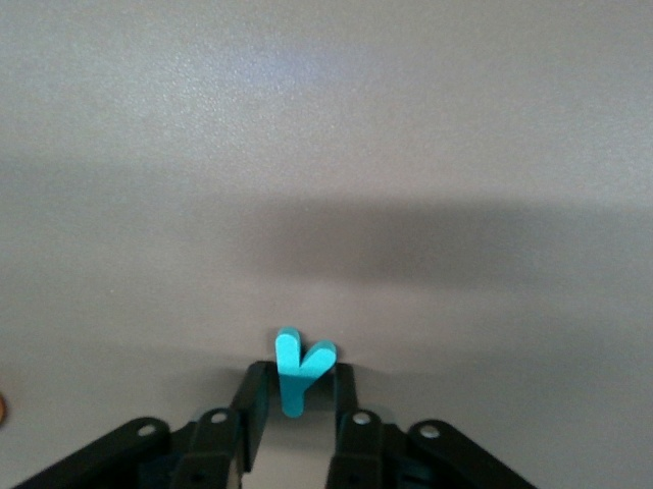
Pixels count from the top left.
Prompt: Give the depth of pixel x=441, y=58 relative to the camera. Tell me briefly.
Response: Relative to the camera, pixel x=441, y=58 sits at a depth of 13.4 centimetres.

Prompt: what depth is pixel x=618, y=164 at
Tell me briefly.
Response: Along the camera's viewing axis, pixel x=618, y=164 is 13.7 centimetres out.

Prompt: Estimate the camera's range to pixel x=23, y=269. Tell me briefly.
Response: The distance from the camera to pixel x=23, y=269 is 15.5 centimetres.

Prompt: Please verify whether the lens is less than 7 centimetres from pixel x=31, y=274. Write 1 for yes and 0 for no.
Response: 0

